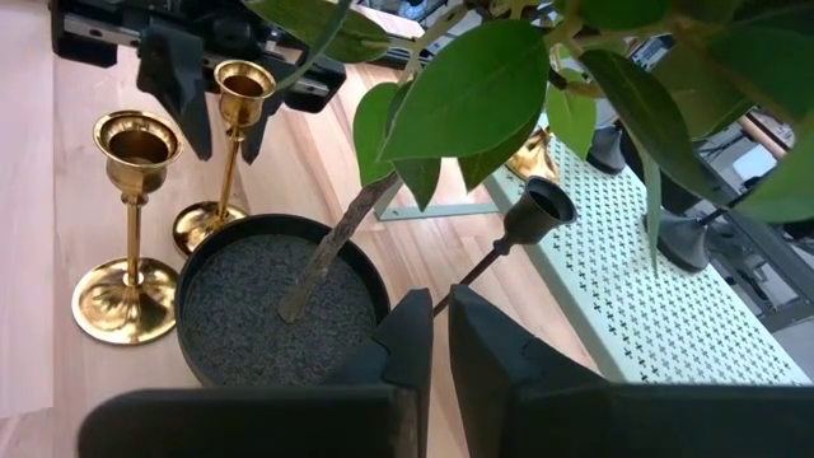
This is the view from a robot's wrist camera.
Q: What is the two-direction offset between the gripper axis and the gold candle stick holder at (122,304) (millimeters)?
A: Shift 200 millimeters left and 87 millimeters down.
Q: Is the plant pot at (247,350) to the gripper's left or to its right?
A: Left.
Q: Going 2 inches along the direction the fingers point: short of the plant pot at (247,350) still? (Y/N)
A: Y
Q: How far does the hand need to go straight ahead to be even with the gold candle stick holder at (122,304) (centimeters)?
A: Still 14.3 centimeters.
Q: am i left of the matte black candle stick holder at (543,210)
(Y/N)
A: Y
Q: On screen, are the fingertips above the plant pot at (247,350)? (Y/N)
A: Y.
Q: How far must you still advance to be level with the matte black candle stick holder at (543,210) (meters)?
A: 0.106 meters.
